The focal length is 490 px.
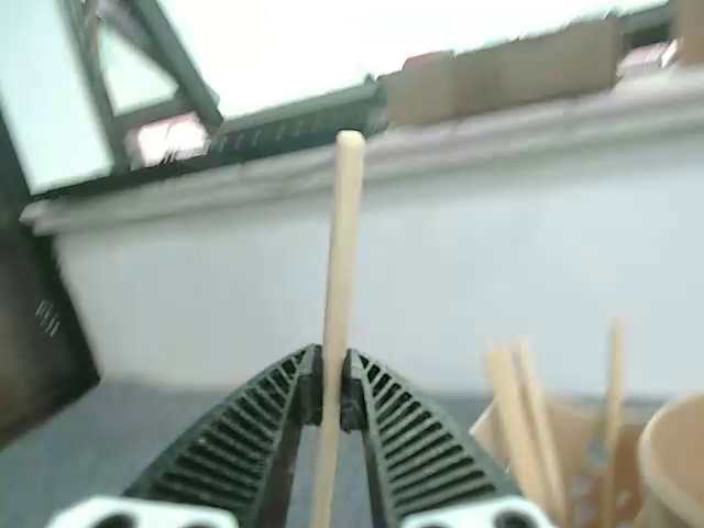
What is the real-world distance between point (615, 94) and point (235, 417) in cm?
36.7

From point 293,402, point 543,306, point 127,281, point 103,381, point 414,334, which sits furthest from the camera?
point 103,381

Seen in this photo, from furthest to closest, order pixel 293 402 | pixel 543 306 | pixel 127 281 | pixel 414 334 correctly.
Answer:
pixel 127 281, pixel 414 334, pixel 543 306, pixel 293 402

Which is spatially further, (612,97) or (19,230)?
(19,230)

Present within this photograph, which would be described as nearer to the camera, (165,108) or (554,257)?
(554,257)

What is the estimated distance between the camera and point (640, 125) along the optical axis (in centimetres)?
36.3

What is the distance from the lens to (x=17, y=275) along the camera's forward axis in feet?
2.26

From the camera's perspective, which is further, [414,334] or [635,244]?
[414,334]

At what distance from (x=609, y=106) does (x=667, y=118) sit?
0.04 metres

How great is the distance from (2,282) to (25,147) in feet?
0.61

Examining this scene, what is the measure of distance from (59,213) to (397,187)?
0.49 metres

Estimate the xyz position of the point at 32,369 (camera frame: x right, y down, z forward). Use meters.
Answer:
(-0.477, 0.150, 0.712)

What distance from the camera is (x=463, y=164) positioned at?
440mm

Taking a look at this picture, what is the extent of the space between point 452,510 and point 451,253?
41.6 centimetres

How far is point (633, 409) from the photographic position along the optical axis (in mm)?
455

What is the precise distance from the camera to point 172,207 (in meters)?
0.59

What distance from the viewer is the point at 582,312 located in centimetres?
45.3

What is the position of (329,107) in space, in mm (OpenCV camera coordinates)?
(-47, -203, 641)

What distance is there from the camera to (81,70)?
68.2 cm

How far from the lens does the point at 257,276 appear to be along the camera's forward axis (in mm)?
587

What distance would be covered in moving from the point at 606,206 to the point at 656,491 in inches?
12.30

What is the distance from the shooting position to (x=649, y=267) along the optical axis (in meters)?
0.42

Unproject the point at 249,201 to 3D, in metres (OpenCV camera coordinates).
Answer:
(-0.130, -0.070, 0.553)
